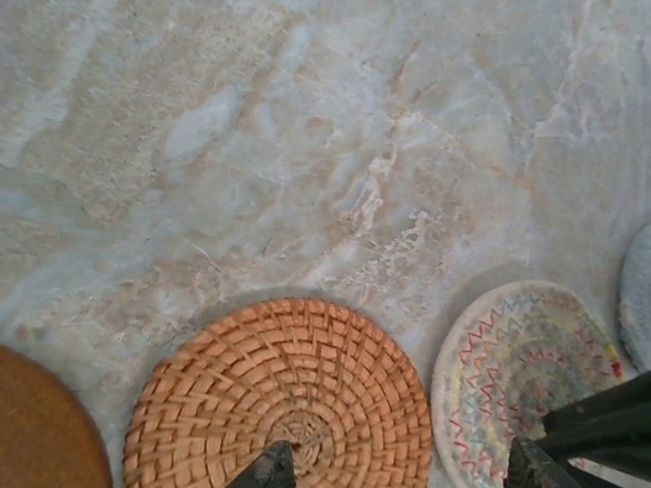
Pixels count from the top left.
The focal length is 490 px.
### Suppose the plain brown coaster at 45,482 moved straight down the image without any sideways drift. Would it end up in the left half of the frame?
yes

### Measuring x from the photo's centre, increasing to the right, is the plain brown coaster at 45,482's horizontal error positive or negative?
negative

